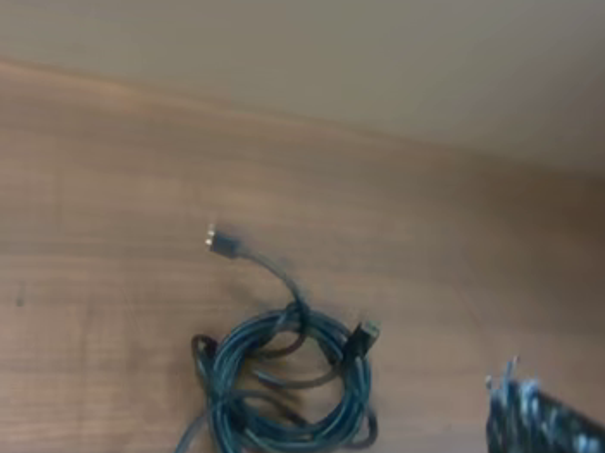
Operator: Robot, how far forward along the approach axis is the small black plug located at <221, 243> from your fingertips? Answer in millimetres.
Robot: 359
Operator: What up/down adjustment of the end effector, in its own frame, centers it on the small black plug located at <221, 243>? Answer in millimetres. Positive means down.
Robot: 177
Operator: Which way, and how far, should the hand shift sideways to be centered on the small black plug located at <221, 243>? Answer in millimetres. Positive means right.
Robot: -9
